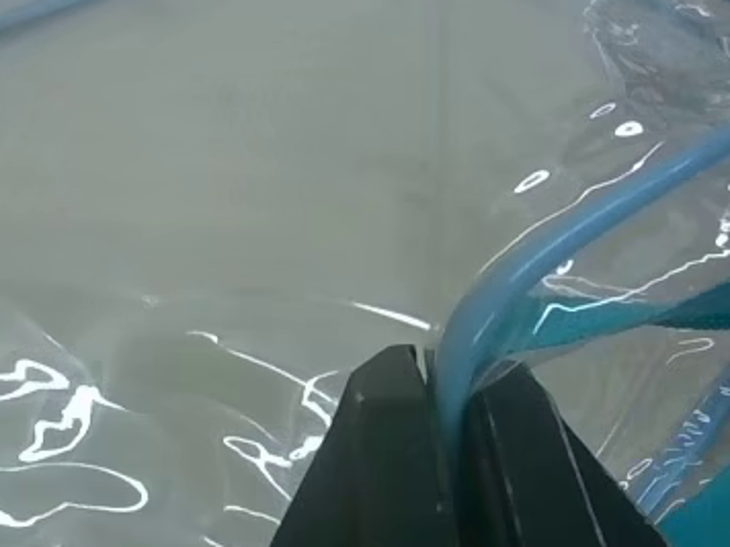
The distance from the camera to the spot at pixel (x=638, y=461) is 13 centimeters.
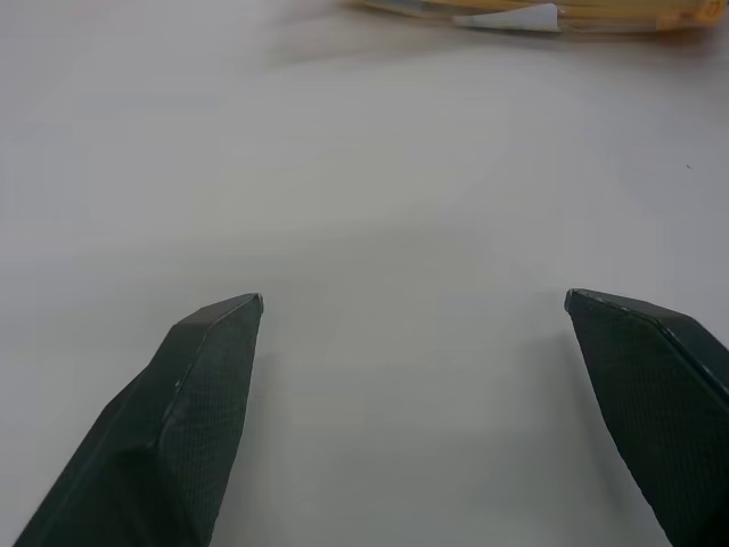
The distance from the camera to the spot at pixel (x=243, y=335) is 9 centimeters.
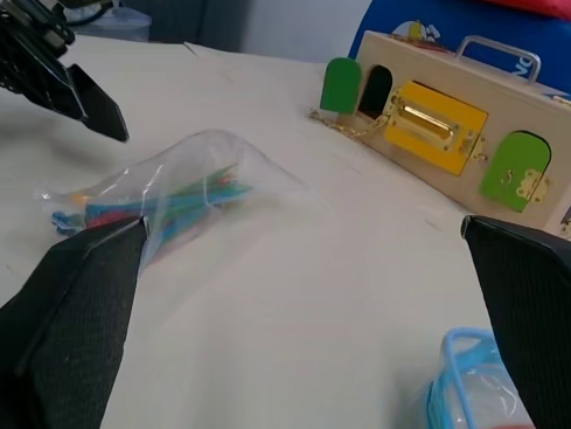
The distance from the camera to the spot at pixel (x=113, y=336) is 8 centimeters.
